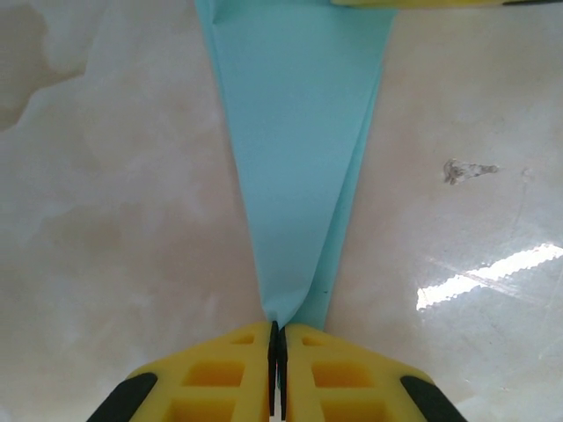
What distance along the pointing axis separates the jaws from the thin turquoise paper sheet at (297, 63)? 0.024 metres
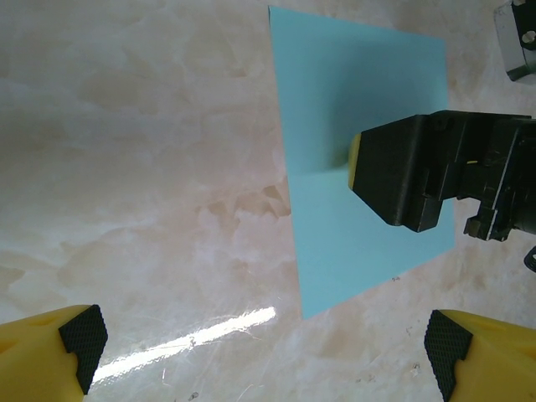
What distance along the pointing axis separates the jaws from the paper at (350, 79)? 0.180 metres
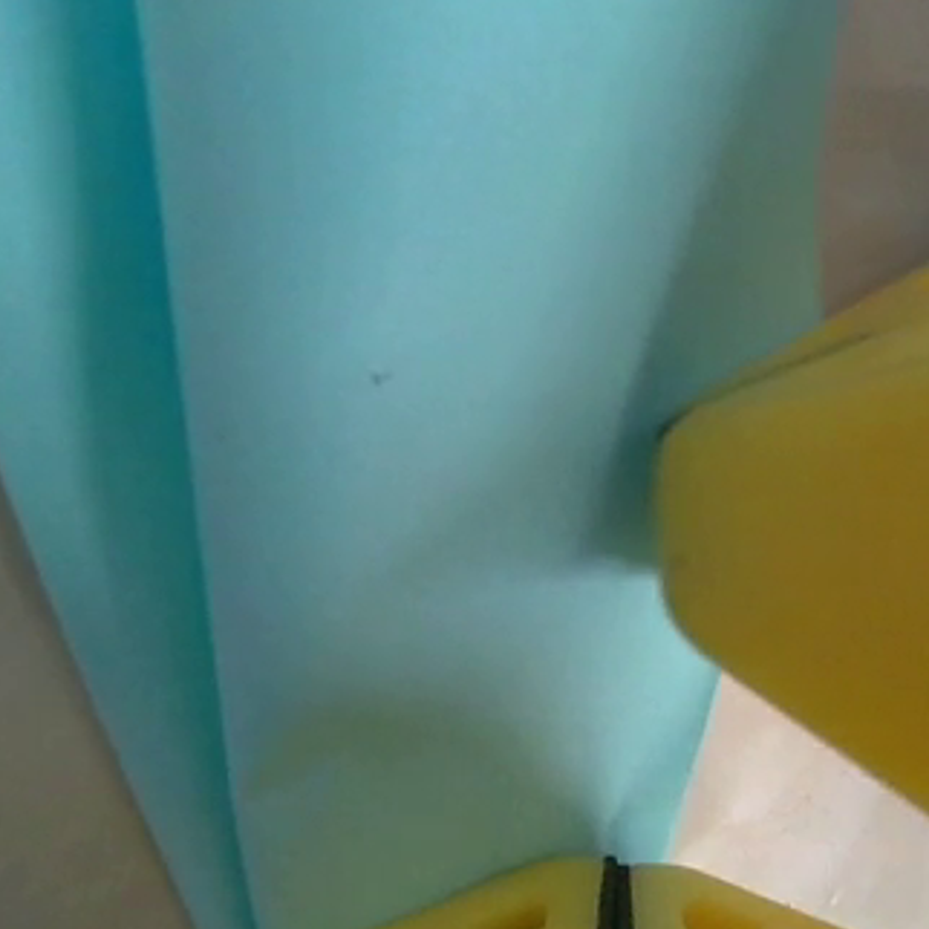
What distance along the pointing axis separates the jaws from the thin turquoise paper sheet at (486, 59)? 0.006 metres
